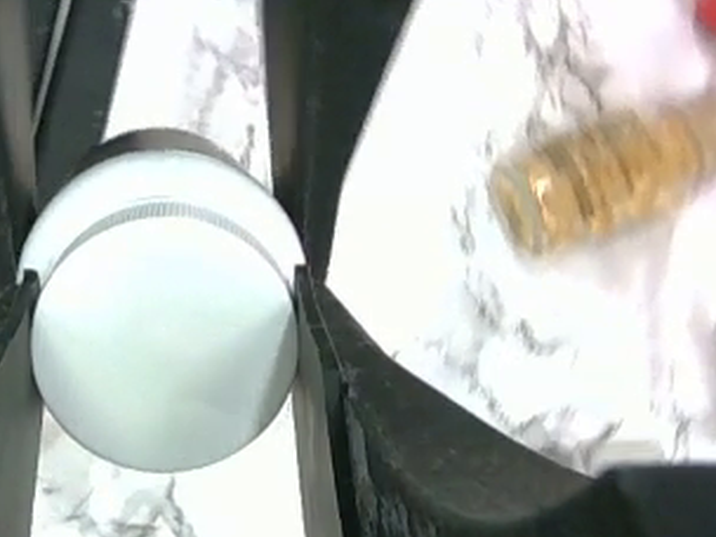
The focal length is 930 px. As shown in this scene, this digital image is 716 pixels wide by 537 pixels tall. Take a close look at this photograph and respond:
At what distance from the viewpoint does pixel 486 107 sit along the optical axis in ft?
1.43

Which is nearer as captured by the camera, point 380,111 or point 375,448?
point 375,448

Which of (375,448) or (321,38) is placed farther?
(321,38)

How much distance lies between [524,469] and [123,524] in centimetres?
35.0

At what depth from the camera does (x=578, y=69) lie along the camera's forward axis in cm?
44.1

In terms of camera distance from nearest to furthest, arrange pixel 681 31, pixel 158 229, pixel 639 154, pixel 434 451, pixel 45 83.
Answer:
pixel 434 451, pixel 158 229, pixel 639 154, pixel 45 83, pixel 681 31

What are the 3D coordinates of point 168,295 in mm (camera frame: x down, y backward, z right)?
(4, -128, -27)

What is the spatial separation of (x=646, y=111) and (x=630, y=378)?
0.375ft

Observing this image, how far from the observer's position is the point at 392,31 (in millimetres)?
147

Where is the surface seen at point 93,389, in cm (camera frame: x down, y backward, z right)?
(1.7, -13.0, -3.8)

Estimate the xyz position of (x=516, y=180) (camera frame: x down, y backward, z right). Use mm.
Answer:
(-37, -392, 64)

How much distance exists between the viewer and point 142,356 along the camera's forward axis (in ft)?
0.43

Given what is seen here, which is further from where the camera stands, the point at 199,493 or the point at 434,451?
the point at 199,493

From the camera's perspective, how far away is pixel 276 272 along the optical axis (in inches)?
5.20

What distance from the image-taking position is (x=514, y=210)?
406 mm

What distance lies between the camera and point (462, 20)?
43.8 cm

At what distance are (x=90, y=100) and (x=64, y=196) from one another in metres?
0.29

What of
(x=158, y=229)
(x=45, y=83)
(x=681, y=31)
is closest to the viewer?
(x=158, y=229)

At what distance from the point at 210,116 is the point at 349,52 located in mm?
282

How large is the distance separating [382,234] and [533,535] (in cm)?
37.7

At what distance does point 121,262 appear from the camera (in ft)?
0.41

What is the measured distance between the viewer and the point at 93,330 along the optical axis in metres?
0.13

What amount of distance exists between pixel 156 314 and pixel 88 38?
0.33 meters
